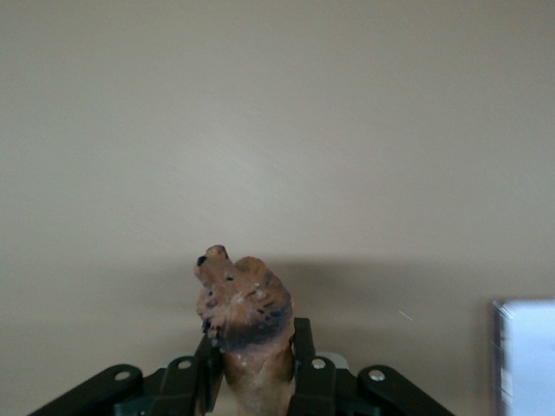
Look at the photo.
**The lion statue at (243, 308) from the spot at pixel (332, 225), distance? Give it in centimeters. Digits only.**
11.7

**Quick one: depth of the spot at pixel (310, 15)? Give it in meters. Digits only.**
0.226

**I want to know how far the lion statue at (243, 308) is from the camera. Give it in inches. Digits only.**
4.7

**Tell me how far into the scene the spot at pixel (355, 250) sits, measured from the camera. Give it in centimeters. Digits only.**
22.3

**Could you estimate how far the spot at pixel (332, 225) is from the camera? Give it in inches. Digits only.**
8.8

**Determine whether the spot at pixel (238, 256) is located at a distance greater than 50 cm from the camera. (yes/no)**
No

